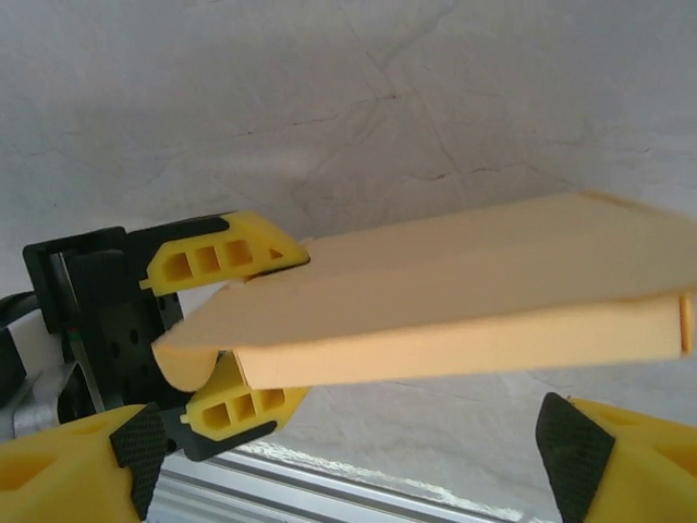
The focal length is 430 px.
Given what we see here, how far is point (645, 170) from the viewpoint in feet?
0.734

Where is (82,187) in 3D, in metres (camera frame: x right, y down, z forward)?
(-0.202, -0.058, 0.329)

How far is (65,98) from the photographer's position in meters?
0.312

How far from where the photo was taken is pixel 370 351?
109mm

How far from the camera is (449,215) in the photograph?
0.254 meters

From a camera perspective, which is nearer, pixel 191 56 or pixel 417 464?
pixel 191 56

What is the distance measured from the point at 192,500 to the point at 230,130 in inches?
12.95

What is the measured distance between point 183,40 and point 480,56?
0.186m

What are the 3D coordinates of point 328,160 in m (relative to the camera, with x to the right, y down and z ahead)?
(-0.009, -0.064, 0.269)

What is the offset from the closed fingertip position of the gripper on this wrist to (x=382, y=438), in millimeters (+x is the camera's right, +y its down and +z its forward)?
(27, 94, 221)

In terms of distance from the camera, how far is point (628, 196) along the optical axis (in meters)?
0.229

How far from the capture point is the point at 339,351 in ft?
0.364

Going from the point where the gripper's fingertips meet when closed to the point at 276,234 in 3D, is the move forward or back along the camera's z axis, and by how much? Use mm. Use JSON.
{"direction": "forward", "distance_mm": 87}

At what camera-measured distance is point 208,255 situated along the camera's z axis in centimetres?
16.9

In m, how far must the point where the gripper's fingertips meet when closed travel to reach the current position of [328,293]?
0.051

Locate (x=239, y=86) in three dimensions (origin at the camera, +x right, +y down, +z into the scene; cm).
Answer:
(-6.7, -11.3, 27.3)

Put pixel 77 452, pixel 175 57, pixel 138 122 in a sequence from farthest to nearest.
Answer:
pixel 138 122 → pixel 175 57 → pixel 77 452

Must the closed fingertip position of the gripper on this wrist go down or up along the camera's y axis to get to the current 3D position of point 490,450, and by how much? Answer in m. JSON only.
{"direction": "down", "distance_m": 0.094}

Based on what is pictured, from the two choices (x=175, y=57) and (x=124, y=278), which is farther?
(x=175, y=57)

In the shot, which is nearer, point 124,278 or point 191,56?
point 124,278

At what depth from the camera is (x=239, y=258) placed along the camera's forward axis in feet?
0.573

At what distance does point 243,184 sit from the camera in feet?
0.952

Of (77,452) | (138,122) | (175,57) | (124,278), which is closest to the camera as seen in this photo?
(77,452)

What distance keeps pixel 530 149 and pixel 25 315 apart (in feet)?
0.842

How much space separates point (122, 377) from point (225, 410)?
4.3 centimetres

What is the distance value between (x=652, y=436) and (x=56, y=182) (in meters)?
0.395

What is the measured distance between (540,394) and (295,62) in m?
0.258
